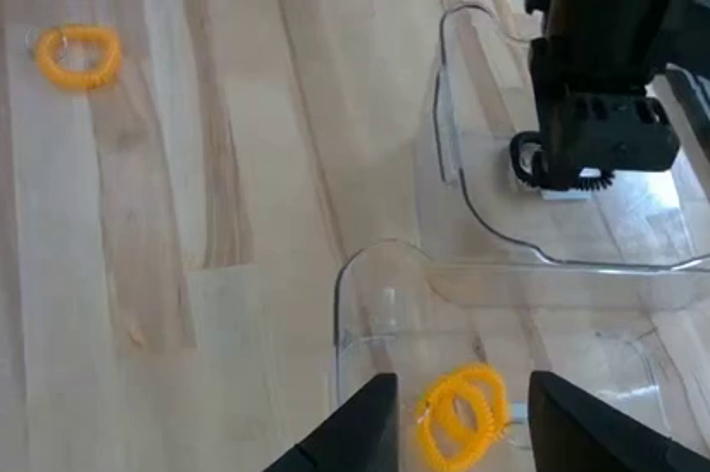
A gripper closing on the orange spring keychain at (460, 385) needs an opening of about 6.8 centimetres.
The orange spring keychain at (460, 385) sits 34.0 centimetres from the camera.
